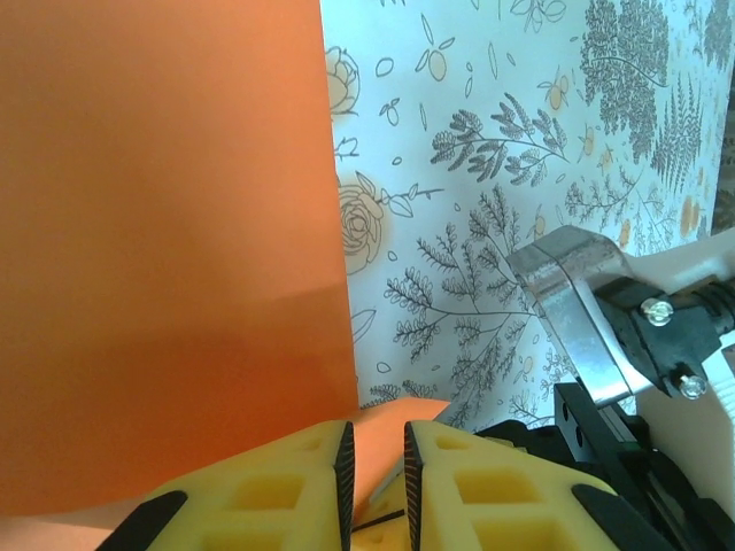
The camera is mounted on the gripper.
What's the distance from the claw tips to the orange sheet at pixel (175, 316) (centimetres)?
5.2 cm
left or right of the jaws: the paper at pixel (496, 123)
right
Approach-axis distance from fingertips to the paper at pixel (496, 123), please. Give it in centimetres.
11.6 cm
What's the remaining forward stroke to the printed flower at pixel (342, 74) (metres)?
0.064 m
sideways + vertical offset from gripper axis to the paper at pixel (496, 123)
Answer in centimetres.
4.7 cm to the right, 4.9 cm up
